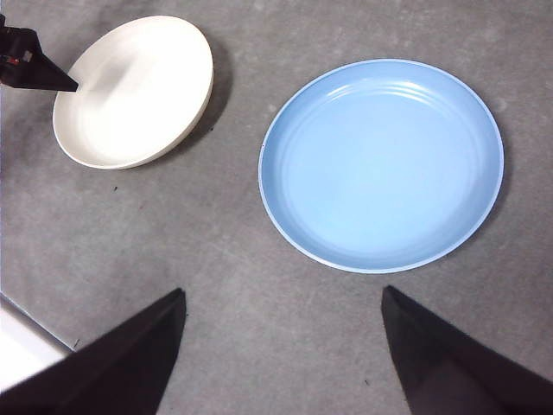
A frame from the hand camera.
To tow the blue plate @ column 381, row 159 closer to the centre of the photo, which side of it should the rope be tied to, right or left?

left

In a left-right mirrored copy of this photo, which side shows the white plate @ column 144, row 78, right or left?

right

